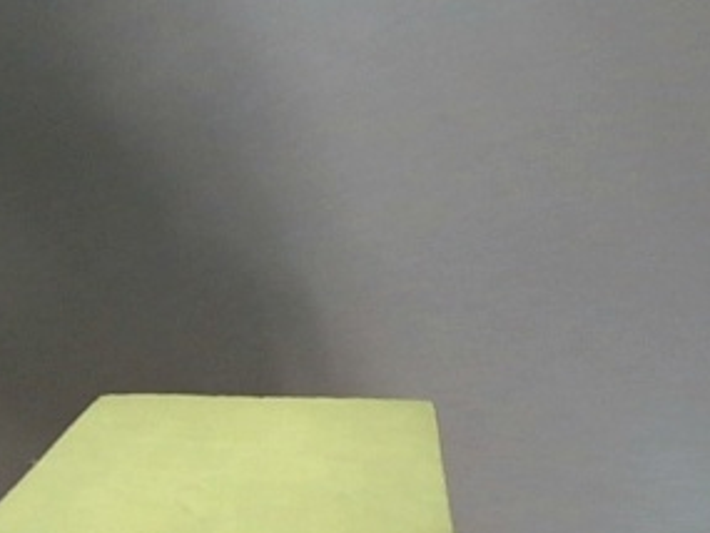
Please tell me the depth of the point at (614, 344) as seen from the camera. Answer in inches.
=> The point at (614, 344) sits about 10.1 inches away.
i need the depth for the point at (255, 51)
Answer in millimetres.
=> Maybe 271 millimetres.
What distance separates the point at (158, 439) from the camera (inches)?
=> About 5.7 inches from the camera.
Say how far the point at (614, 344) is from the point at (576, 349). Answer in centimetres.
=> My estimate is 1.0 centimetres.
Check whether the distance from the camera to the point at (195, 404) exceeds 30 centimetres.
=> no
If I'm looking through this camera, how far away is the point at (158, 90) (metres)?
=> Close to 0.272 metres.
